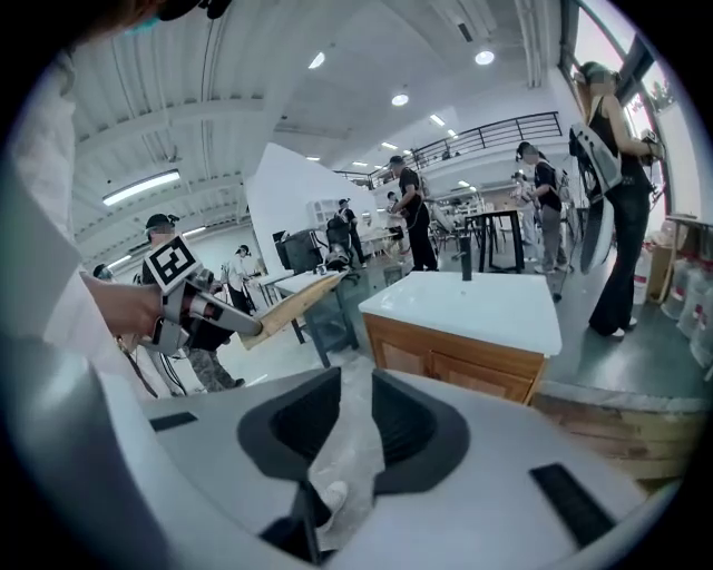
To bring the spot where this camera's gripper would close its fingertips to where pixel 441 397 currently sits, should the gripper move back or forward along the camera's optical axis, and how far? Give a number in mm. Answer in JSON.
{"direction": "back", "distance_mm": 42}

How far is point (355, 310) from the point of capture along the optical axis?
180.2cm

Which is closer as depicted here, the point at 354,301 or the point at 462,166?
the point at 354,301

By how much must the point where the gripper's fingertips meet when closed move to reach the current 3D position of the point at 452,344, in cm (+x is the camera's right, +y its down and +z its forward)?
(25.5, 10.5, 29.2)

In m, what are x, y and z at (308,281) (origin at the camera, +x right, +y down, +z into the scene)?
(-0.435, -0.031, 1.405)

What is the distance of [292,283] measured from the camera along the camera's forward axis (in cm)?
149.2

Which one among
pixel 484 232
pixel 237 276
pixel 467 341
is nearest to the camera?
pixel 467 341

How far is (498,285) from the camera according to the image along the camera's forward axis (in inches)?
20.31

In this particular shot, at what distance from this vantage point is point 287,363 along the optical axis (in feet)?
5.287

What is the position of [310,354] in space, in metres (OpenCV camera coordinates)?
(-0.521, 0.749, 1.693)

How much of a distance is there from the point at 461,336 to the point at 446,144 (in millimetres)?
6601

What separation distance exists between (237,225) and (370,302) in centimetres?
558.2

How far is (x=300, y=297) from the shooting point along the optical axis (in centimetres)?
26.6

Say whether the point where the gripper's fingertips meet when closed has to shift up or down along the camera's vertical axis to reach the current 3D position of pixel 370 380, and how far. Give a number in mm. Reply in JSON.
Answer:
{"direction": "down", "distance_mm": 687}

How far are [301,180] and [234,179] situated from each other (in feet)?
4.837

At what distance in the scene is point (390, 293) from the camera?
27.71 inches

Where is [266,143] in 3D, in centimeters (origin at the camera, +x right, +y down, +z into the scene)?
(-131.0, -201.8, 179.8)

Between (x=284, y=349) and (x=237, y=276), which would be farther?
(x=237, y=276)

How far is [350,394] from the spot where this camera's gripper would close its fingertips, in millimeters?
1257

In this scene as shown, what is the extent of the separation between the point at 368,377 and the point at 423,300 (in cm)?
95.1

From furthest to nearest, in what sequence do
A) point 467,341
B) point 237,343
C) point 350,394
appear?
point 237,343, point 350,394, point 467,341

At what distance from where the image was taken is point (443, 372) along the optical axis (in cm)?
45.1

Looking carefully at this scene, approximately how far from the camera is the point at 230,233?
4211 mm

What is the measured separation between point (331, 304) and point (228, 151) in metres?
2.702

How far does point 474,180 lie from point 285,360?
6475 mm

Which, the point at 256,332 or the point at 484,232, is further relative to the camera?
the point at 484,232

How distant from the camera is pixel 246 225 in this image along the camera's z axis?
14.825 feet
